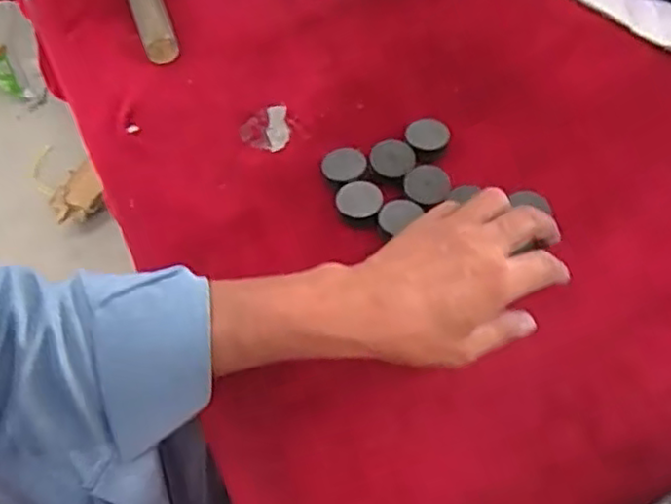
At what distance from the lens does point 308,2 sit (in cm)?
63.3

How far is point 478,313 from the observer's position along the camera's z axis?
1.254ft

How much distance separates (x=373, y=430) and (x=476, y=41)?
1.129 ft

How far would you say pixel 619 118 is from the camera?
1.751ft

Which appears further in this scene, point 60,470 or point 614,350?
point 60,470

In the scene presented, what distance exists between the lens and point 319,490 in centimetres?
39.8

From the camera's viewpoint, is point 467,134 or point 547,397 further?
point 467,134

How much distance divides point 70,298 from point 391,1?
1.312 feet

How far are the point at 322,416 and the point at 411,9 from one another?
1.232 feet

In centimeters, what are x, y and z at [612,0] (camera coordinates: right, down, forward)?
(24.1, -21.9, 60.1)

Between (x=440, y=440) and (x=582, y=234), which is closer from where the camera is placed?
(x=440, y=440)

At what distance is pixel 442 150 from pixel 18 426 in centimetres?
34.4

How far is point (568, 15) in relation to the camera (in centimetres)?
60.9

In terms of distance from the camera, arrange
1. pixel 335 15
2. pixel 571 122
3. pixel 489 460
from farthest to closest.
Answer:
pixel 335 15, pixel 571 122, pixel 489 460

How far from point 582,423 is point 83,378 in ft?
0.97

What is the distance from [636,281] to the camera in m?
0.47

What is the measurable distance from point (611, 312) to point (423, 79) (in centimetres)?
23.4

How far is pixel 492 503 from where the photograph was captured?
1.285 feet

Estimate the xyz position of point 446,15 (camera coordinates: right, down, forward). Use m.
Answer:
(0.097, -0.207, 0.600)

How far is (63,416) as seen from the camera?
0.37 m

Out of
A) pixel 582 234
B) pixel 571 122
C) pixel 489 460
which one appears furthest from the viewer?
pixel 571 122

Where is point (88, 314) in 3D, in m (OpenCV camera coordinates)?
(-0.137, 0.035, 0.370)

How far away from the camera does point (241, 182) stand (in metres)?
0.52
